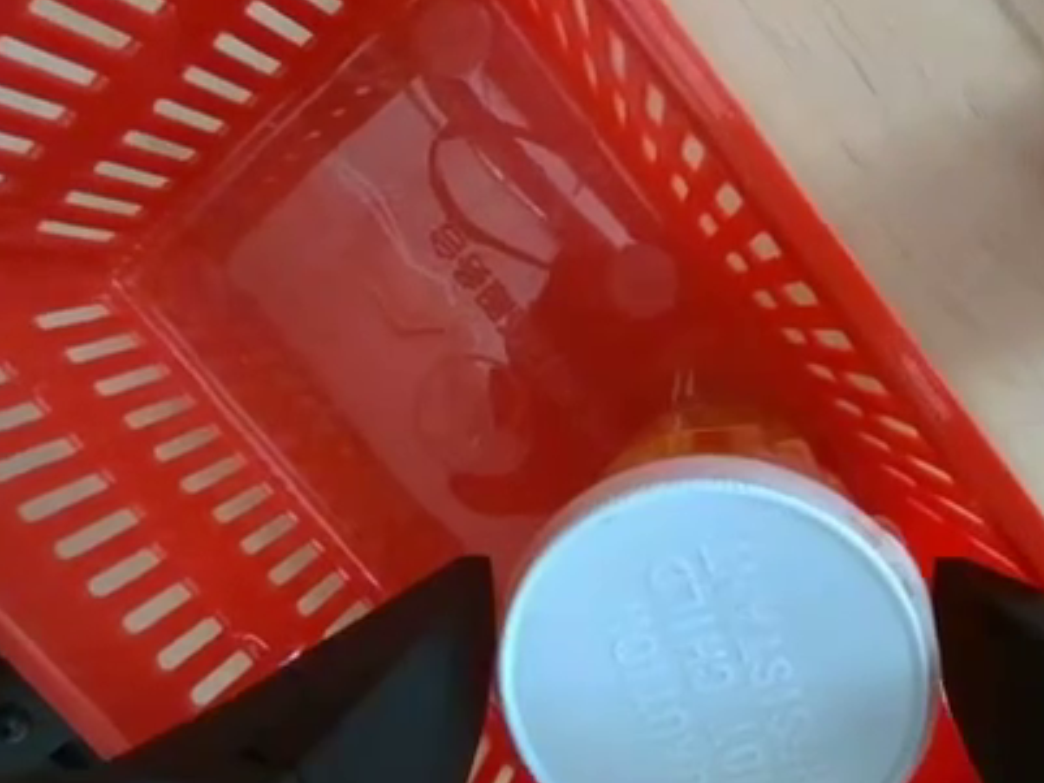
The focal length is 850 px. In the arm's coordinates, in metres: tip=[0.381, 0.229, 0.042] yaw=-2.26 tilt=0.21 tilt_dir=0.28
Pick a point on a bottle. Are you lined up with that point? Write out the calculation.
Bottle: pixel (714, 656)
Going straight down, the gripper lands at: (726, 587)
Offset right in the picture ≈ 0.000 m
Offset up in the picture ≈ 0.000 m
Picture right, in the arm's axes = (cos(yaw), sin(yaw)) = (cos(-2.26), sin(-2.26)) = (-0.636, -0.772)
Picture up, in the arm's axes = (-sin(yaw), cos(yaw)) = (0.772, -0.636)
Move = offset right × picture right + offset up × picture up = 0.000 × (-0.636, -0.772) + 0.000 × (0.772, -0.636) = (0.000, 0.000) m
Target = tip + move = (0.381, 0.229) + (0.000, 0.000) = (0.381, 0.229) m
Distance to move = √(0.000² + 0.000²) = 0.000 m
Lined up (within 0.02 m)? 0.000 < 0.02, so yes
